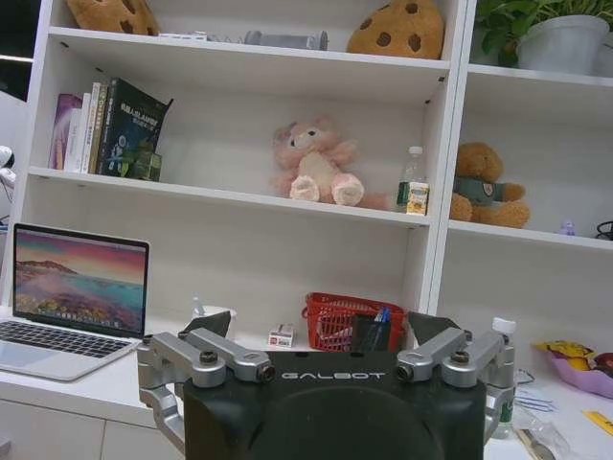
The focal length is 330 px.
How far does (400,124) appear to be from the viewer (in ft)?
3.242

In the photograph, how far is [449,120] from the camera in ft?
2.483

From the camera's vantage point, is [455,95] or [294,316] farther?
[294,316]

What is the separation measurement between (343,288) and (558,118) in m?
0.777

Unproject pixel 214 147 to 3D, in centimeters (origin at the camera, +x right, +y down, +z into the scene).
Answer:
(-28.5, -22.8, 103.9)

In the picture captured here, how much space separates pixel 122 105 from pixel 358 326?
2.739 feet

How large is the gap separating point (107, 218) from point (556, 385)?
1.361 meters

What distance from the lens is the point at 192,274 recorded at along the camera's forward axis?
3.414 feet

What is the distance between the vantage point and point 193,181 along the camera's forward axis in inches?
41.07

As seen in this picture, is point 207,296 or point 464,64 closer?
point 464,64

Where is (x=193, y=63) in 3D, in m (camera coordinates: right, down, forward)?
(-0.304, -0.428, 0.900)

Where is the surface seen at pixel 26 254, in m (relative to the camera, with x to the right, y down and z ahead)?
(-0.623, 0.077, 0.732)

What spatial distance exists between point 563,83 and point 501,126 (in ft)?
0.745

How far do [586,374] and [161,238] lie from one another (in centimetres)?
121.1

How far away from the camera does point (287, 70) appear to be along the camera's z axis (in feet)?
2.848

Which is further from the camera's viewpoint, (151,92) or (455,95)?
(151,92)

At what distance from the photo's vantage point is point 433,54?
32.11 inches

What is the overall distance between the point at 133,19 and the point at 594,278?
147.4 cm

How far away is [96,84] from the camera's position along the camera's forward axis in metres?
0.878

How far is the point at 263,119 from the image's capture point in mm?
1024

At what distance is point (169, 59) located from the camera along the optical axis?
0.903 m
